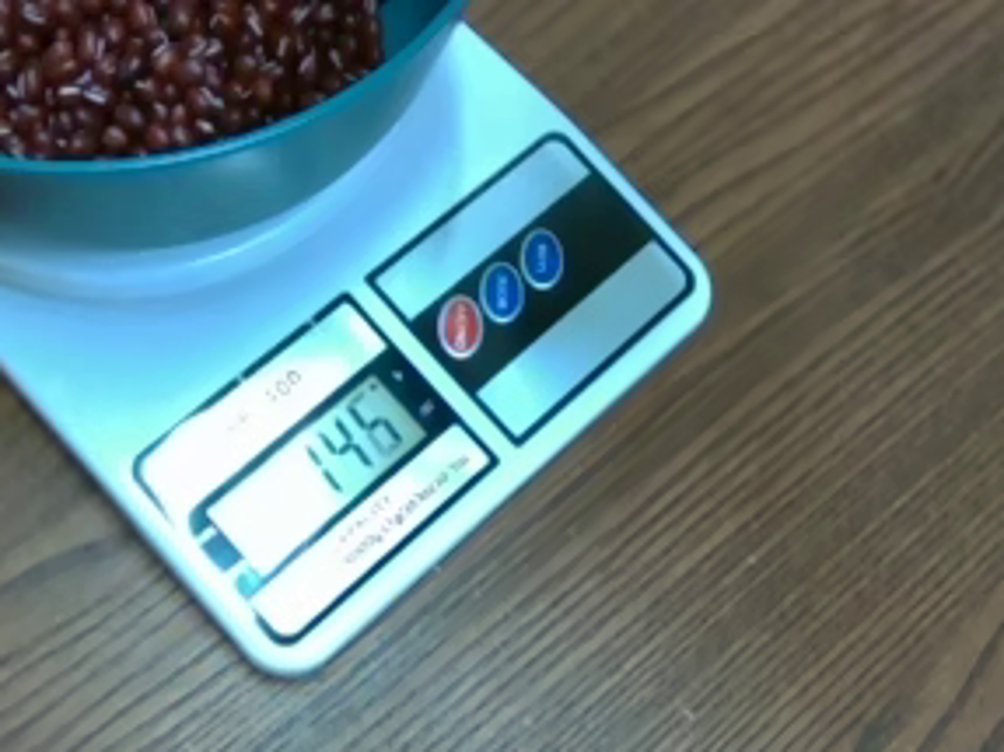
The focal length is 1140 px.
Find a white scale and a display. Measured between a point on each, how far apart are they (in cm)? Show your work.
White scale: pixel (316, 376), depth ≈ 27.1 cm
Display: pixel (348, 445), depth ≈ 26.8 cm
Difference across the image ≈ 1.8 cm
Depth difference = 27.1 − 26.8 = 0.3 cm
Distance = √(difference across the image² + depth difference²) = √(1.8² + 0.3²) = 1.8 cm
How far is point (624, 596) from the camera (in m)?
0.278
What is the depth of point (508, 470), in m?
0.272
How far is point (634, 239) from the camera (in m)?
0.292
